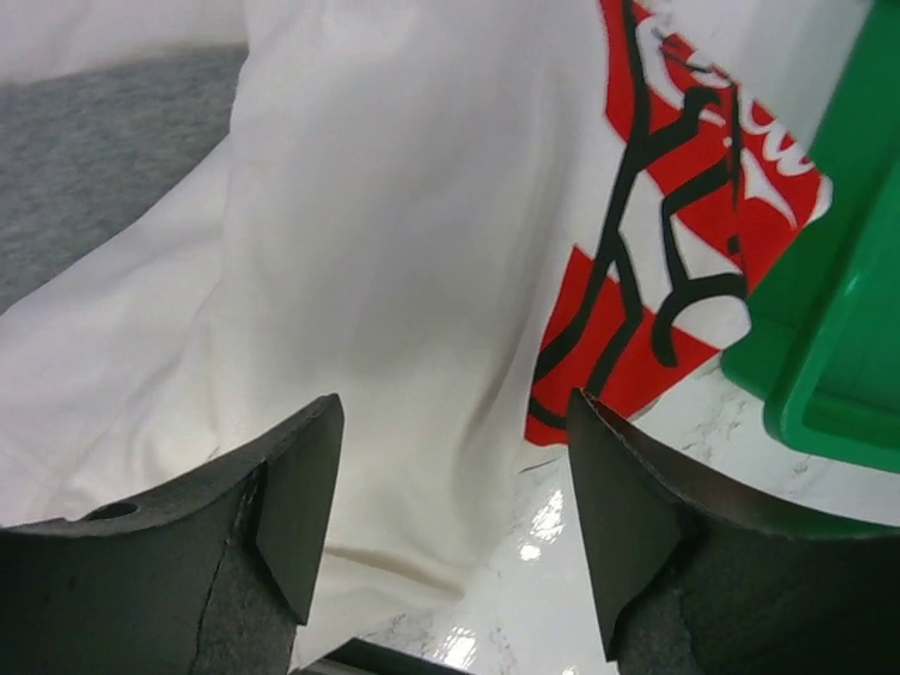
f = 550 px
> Which object is farther from the gripper's fingertips in 3D space, the shirt located at (450, 471) or the grey cloth located at (99, 141)?
The grey cloth.
> Which side of the jaws is the white t-shirt located at (380, 239) on in the picture, left or right?
Left.
> The shirt located at (450, 471) is the goal: which vertical direction on screen gets the white t-shirt located at (380, 239) there?
Down.
